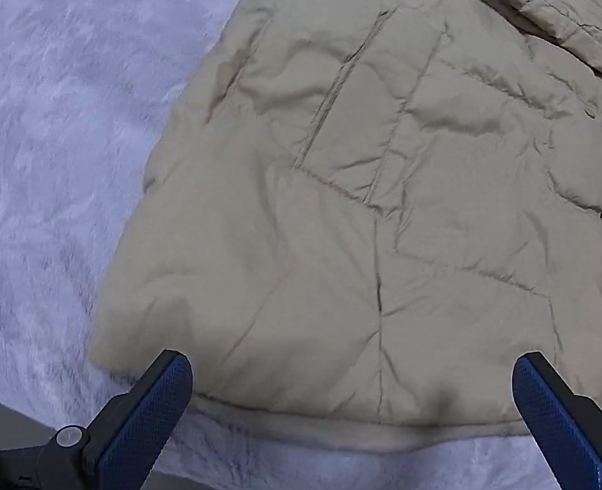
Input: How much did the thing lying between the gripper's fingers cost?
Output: I can't tell its price from a photo.
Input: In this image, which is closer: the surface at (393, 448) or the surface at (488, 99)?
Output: the surface at (393, 448)
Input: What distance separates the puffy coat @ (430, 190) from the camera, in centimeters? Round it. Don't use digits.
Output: eighteen centimetres
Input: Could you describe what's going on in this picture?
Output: A beige, padded garment with stitched seams is spread out on a soft, pale lavender surface. Two dark gripper fingers with blue inner pads reach in from the lower left and lower right corners. The fabric looks a bit wrinkled, and nothing is being held.
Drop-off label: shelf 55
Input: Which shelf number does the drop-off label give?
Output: Shelf 55.
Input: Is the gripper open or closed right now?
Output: It's open.
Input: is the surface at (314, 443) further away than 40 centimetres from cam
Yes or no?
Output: no
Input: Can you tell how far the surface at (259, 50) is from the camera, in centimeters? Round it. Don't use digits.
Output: eighteen centimetres
